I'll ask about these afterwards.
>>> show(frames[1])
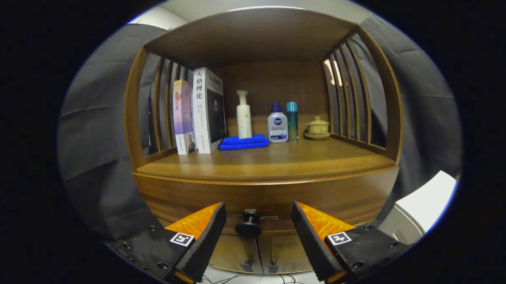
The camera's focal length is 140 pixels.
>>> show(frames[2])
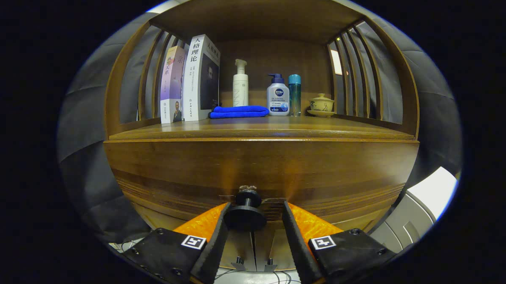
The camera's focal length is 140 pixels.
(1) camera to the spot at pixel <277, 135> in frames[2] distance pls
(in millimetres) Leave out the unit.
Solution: 120
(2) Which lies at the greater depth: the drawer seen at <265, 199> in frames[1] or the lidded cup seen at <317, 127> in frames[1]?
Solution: lidded cup
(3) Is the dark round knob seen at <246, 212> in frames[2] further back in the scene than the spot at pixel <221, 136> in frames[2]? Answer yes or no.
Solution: No
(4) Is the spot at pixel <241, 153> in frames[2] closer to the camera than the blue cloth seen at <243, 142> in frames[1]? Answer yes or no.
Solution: Yes
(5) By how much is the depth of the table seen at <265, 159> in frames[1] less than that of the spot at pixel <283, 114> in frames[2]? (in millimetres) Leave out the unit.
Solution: 88
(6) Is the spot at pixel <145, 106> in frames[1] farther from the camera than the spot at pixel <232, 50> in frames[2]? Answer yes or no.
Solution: Yes
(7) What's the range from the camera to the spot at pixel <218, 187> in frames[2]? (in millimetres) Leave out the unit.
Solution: 133
